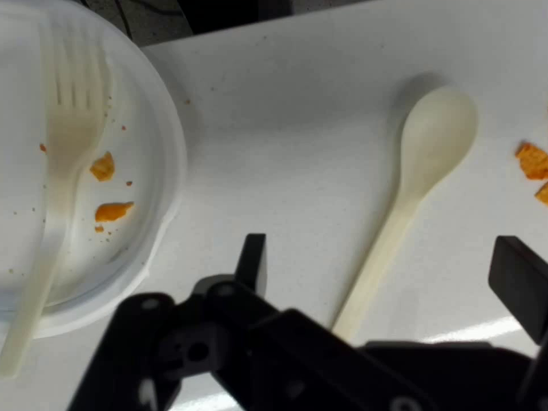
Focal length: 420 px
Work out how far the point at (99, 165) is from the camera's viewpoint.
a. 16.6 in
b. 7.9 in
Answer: b.
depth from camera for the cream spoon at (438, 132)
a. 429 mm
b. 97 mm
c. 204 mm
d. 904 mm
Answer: c.
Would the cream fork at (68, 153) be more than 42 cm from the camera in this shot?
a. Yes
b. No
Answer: b.
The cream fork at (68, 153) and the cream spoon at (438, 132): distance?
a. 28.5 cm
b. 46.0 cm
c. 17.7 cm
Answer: c.
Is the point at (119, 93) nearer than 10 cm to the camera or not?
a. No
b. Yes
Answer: a.
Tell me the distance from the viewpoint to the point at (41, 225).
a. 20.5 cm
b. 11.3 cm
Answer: a.
